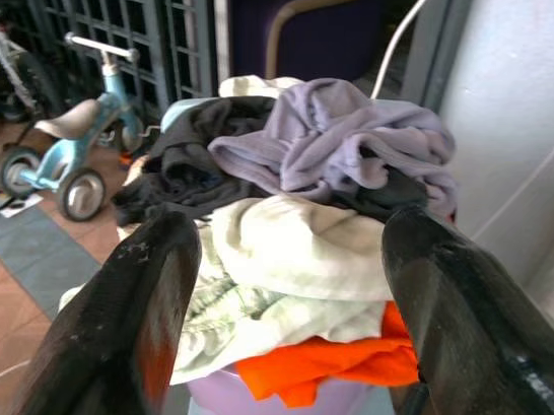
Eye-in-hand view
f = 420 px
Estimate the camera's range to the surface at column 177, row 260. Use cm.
The camera is 8.5 centimeters from the surface at column 177, row 260.
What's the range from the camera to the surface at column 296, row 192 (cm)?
36.2 centimeters, roughly.
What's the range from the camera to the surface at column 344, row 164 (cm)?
It's roughly 33.4 centimeters from the lens.
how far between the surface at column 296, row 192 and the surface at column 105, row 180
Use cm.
Close to 127.9 centimeters.
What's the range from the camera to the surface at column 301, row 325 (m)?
Roughly 0.285 meters from the viewpoint.
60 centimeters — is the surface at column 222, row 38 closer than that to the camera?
No.
